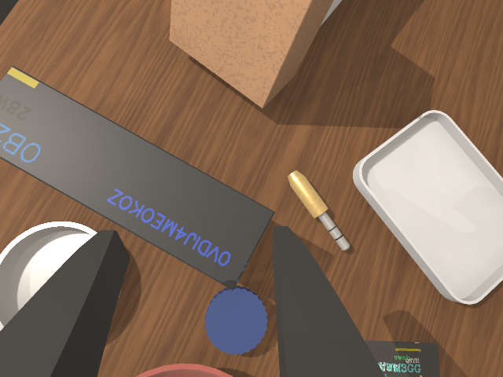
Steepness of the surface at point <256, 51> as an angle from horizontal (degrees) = 70
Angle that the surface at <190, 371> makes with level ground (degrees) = 52
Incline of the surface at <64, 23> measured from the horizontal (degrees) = 0
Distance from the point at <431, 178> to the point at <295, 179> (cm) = 10.7
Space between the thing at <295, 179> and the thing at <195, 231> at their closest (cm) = 3.1
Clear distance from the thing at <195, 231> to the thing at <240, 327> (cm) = 0.4
